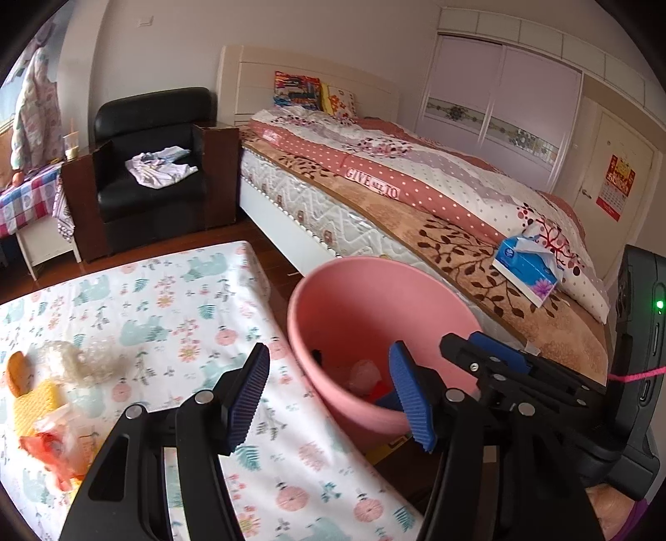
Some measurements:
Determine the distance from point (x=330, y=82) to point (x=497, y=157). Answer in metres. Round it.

That's roughly 1.77 m.

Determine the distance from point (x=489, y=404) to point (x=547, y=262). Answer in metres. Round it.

That's roughly 0.41 m.

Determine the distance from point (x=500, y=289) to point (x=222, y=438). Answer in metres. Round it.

That's roughly 0.50 m.

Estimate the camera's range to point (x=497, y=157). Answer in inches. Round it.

78 in or so.

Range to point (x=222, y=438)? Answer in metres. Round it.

It's 0.06 m away.

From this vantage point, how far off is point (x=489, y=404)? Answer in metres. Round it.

Around 0.09 m.

